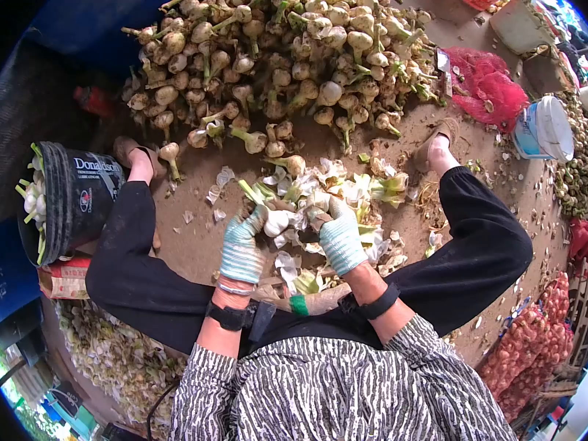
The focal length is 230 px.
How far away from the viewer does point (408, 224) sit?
60.5cm

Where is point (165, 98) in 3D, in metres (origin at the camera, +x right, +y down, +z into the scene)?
(-0.338, -0.319, 0.456)

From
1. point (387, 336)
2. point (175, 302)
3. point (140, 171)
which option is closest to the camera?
point (387, 336)

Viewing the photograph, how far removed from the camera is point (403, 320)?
26.7 centimetres

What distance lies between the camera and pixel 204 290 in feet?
1.208

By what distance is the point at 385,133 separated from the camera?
0.573 m

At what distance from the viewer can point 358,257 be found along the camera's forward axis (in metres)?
0.296

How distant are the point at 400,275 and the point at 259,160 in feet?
1.436

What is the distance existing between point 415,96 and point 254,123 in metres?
0.487

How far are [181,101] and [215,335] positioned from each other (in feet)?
1.886

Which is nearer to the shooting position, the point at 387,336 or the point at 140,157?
the point at 387,336

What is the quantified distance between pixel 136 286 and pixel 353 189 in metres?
0.525

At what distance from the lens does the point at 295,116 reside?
57.2 cm

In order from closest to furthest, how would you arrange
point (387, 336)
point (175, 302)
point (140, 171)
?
point (387, 336) < point (175, 302) < point (140, 171)

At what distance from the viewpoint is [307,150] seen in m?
0.587

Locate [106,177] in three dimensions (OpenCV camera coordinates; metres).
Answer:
(-0.521, -0.125, 0.457)

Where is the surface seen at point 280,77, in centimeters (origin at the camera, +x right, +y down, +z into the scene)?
(-3.8, -34.0, 46.0)

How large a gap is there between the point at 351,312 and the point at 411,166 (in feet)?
1.555

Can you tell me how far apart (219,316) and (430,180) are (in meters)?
0.657

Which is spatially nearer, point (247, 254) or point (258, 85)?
point (247, 254)

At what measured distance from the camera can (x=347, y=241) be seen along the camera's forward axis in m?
0.298

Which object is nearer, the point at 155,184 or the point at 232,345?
the point at 232,345

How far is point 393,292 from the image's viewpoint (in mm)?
280
